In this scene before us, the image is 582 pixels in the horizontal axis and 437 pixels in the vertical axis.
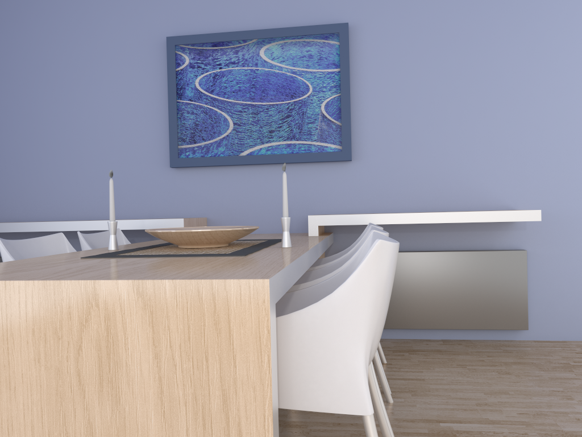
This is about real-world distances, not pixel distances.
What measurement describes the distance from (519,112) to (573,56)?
1.55ft

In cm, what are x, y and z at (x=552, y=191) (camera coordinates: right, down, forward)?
(167, -17, 321)

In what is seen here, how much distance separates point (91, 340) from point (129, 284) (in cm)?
16

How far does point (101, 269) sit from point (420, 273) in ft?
7.62

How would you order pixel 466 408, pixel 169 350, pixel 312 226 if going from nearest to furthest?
1. pixel 169 350
2. pixel 466 408
3. pixel 312 226

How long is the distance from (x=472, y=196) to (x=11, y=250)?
2.64m

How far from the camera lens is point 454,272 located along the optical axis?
10.6ft

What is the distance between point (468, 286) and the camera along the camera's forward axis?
3.22m

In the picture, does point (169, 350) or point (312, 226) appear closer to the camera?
point (169, 350)

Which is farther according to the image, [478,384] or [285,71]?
[285,71]

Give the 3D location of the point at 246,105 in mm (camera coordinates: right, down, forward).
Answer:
(-302, -764, 3414)

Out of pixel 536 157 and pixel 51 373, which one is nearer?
pixel 51 373

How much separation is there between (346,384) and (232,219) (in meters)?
2.38

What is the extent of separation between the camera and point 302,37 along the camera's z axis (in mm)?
3352

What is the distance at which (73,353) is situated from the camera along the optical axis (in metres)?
1.17

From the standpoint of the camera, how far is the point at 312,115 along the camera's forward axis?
3.35 meters

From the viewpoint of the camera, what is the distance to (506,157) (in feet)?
10.7

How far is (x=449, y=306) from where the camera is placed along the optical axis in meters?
3.23

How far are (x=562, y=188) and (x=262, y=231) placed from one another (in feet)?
6.45

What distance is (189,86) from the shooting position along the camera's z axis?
3468mm

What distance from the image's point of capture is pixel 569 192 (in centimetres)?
319

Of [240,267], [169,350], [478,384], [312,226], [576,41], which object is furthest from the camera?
[576,41]

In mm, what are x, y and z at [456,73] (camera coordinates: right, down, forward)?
(1079, -946, 3282)
